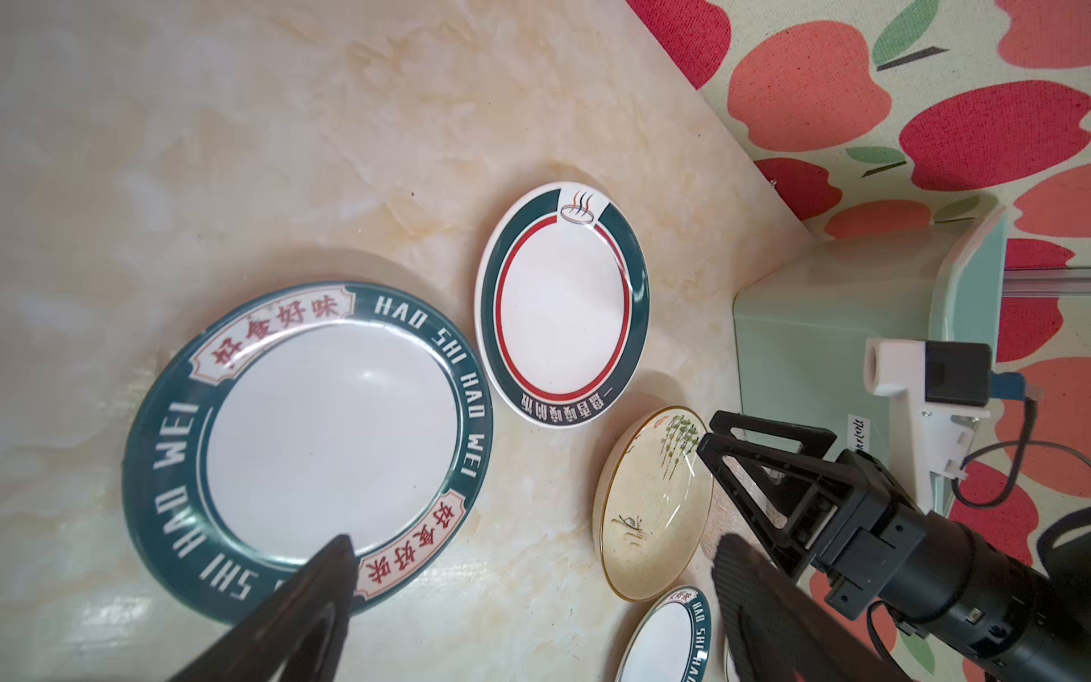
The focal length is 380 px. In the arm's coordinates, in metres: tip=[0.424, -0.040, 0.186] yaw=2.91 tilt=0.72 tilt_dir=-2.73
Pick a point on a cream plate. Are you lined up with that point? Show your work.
Cream plate: pixel (312, 427)
Where the gripper would land if lowered straight down: (370, 408)
Error right in the image ≈ -0.031 m
Error up in the image ≈ -0.006 m
Image right, in the arm's axes = (cos(yaw), sin(yaw)) = (cos(2.91), sin(2.91)) = (-0.973, 0.230)
Image up, in the arm's axes = (-sin(yaw), cos(yaw)) = (-0.230, -0.973)
Move = error right · image right + error up · image up = -0.031 · (-0.973, 0.230) + (-0.006) · (-0.230, -0.973) = (0.032, -0.001) m
Target = tip + move = (0.424, -0.040) + (0.032, -0.001) = (0.456, -0.041) m
Length of the move = √(0.032² + (-0.001)²) = 0.032 m
Lined up (within 0.02 m)? 0.032 ≥ 0.02, so no
